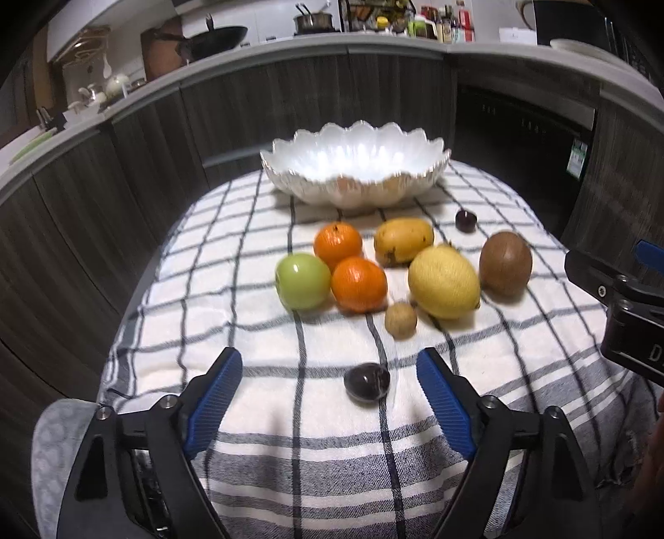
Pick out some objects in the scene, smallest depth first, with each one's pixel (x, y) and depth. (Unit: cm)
dark cherry: [367, 382], 14.8 cm
yellow lemon: [442, 281], 17.1 cm
small brown longan: [401, 319], 18.3 cm
brown kiwi: [506, 261], 18.7 cm
green apple: [303, 280], 19.4 cm
yellow mango: [399, 240], 23.4 cm
dark cherry: [466, 221], 27.3 cm
white scalloped bowl: [361, 164], 43.4 cm

